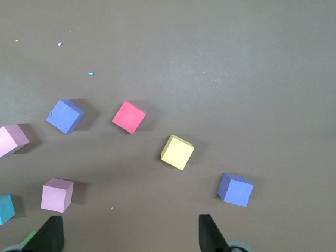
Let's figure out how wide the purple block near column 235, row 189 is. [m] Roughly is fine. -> Width-wise, the purple block near column 235, row 189 comes in at 0.08 m.
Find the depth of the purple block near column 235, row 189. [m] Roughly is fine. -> The range from the camera to the purple block near column 235, row 189 is 0.56 m.
